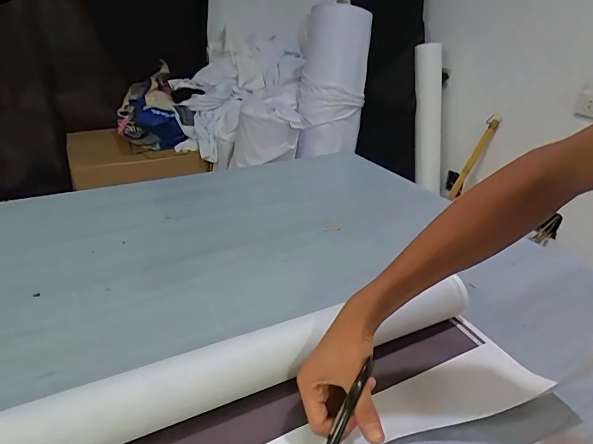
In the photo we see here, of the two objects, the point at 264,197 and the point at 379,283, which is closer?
the point at 379,283

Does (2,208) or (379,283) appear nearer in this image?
(379,283)

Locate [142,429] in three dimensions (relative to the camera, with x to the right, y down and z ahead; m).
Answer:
(-0.150, 0.202, 0.374)

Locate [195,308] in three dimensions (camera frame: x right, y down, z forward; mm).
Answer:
(-148, 127, 565)

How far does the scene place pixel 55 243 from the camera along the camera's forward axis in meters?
0.649

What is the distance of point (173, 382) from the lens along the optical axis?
39.3cm

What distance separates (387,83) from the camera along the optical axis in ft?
5.283

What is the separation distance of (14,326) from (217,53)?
60.62 inches

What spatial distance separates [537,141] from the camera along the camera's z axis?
56.21 inches

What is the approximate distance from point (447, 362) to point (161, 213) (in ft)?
1.941

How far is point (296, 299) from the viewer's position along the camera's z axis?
59.9 cm

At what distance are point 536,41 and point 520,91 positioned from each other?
6.54 inches

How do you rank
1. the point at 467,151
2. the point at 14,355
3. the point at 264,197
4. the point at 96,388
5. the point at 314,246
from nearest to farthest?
the point at 96,388
the point at 14,355
the point at 314,246
the point at 264,197
the point at 467,151

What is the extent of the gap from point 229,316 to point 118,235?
0.970 feet

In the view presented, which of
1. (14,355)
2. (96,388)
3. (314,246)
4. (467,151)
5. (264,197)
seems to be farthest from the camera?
(467,151)

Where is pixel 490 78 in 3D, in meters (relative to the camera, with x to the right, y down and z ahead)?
(0.711, -0.527, 1.429)

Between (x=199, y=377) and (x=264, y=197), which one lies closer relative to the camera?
(x=199, y=377)

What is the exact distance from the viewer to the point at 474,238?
389 millimetres

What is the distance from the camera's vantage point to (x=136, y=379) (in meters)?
0.387

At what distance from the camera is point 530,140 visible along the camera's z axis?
145.9 centimetres

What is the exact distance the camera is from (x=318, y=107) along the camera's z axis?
5.015 feet

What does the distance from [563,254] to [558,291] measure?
6.7cm
